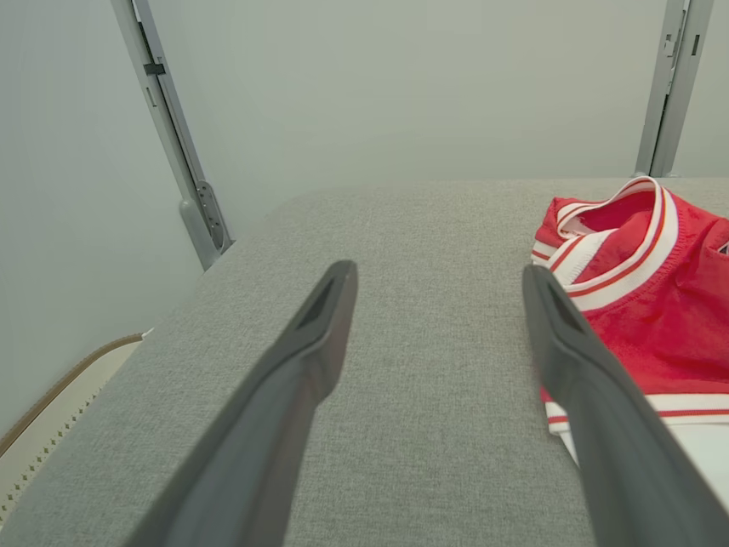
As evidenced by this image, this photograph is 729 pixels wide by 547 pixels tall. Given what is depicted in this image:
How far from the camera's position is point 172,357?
33.0 centimetres

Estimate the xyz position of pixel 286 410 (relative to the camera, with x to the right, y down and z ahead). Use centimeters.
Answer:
(-1.3, 2.3, 7.2)

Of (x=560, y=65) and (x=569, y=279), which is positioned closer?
(x=569, y=279)

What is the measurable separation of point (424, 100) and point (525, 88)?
7.77 inches

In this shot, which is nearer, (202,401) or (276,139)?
(202,401)

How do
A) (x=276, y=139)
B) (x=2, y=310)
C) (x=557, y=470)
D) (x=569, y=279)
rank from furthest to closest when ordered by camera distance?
(x=276, y=139)
(x=2, y=310)
(x=569, y=279)
(x=557, y=470)

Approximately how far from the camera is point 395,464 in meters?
0.226

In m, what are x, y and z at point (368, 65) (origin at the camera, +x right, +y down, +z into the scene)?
(0.009, -0.402, 0.791)

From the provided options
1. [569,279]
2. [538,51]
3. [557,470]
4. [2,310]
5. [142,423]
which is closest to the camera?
[557,470]

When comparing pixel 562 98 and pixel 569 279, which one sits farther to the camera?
pixel 562 98

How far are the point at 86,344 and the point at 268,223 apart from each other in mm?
384

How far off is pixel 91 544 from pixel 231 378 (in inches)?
4.24

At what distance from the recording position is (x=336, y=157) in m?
0.911

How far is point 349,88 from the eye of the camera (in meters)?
0.823

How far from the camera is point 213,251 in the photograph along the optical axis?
97.1 cm

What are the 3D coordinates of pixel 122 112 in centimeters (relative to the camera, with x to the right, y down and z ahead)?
(-40.5, -27.2, 74.1)

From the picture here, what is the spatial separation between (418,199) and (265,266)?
0.189m

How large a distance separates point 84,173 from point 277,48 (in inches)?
15.90

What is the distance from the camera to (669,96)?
692mm

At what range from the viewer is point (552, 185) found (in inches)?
18.43

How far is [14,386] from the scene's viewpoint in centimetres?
57.3

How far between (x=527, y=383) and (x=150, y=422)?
0.775 ft

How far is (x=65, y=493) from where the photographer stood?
25.6 centimetres
